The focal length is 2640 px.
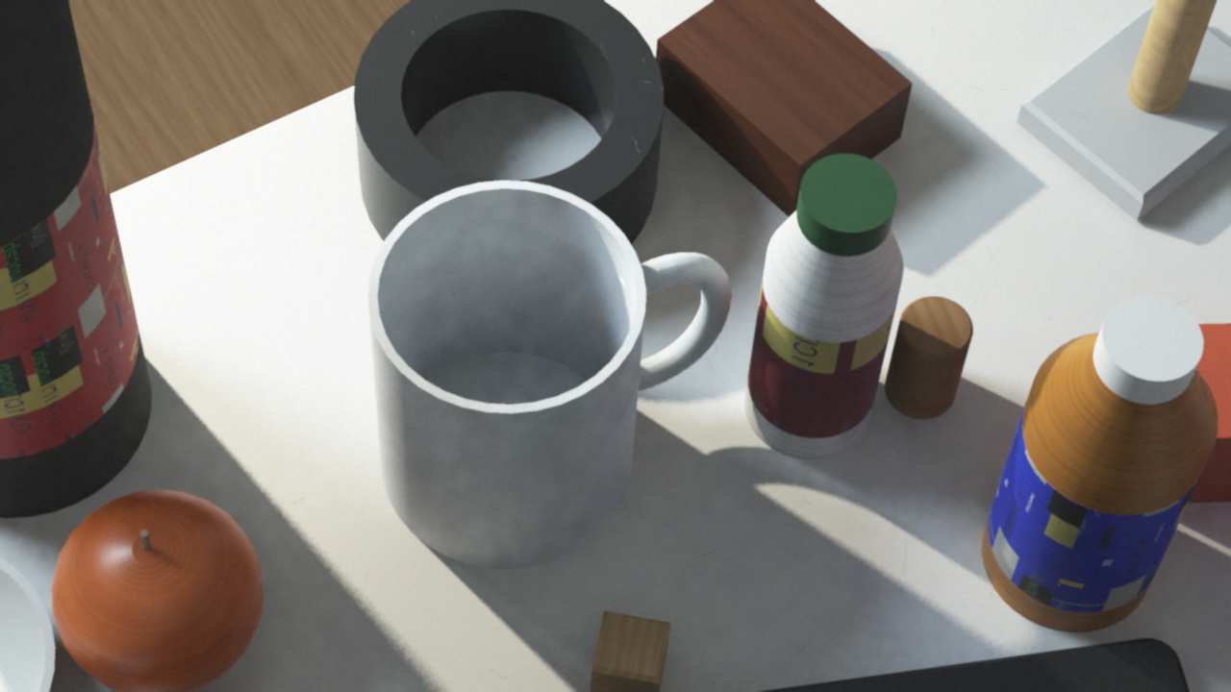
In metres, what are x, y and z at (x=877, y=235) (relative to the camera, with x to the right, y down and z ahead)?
(0.081, -0.034, 0.812)

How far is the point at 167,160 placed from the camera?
6.963ft

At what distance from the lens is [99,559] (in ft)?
2.668

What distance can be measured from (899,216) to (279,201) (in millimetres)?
227

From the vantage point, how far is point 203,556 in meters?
0.816

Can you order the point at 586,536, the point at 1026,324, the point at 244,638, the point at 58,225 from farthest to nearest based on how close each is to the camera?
1. the point at 1026,324
2. the point at 586,536
3. the point at 244,638
4. the point at 58,225

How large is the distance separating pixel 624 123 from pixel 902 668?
213mm

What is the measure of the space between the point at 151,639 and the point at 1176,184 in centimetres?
41.3

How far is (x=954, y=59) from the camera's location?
1006 mm

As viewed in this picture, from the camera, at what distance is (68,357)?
82.2 cm

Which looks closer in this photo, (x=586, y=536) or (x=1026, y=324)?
(x=586, y=536)

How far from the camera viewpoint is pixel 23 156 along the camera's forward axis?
0.736 meters

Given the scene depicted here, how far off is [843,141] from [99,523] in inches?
11.91

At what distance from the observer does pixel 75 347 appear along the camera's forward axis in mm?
822

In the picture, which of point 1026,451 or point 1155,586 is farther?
point 1155,586

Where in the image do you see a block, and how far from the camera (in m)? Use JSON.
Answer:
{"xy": [779, 89], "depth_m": 0.953}

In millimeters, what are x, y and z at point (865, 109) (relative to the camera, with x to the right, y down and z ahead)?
(90, -85, 950)

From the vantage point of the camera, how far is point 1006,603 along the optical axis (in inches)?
34.75
